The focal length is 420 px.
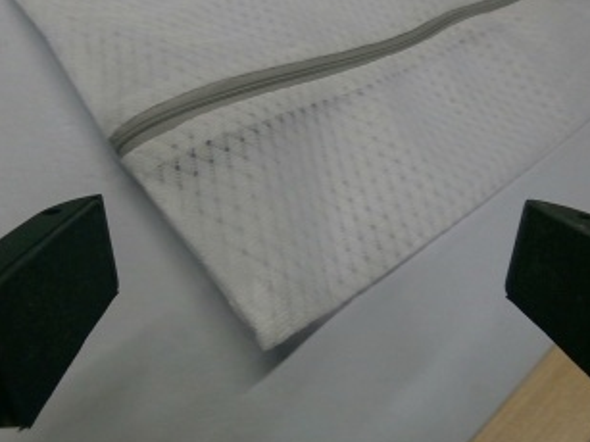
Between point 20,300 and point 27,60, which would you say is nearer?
point 20,300

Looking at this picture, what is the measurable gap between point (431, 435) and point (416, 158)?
106 millimetres

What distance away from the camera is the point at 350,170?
168mm

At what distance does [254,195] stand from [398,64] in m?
0.114

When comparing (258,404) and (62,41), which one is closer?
(258,404)

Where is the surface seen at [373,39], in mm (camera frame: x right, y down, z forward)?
(41, -95, 220)

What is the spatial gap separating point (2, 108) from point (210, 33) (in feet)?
0.310

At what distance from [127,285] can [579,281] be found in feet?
0.380

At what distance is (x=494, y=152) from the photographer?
0.191 metres

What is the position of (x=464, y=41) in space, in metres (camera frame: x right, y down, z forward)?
(0.094, -0.100, 0.234)

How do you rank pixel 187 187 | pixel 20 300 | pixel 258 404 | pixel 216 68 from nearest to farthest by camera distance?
pixel 20 300, pixel 258 404, pixel 187 187, pixel 216 68

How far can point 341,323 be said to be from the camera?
0.136 meters

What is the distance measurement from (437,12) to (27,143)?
22.5 centimetres

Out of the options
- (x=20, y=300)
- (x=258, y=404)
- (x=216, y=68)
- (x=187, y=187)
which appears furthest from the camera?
(x=216, y=68)

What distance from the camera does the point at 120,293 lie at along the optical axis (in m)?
0.125

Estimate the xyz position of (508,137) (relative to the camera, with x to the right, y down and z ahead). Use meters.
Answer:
(0.100, -0.039, 0.199)

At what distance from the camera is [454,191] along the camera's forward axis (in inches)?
6.85

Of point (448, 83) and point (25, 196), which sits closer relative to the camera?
point (25, 196)

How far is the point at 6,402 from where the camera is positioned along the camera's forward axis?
0.202 feet

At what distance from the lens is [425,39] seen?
9.00 inches

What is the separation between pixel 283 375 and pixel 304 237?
0.047 metres

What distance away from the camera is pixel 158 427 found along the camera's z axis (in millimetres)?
110

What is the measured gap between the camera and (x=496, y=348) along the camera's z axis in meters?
0.144
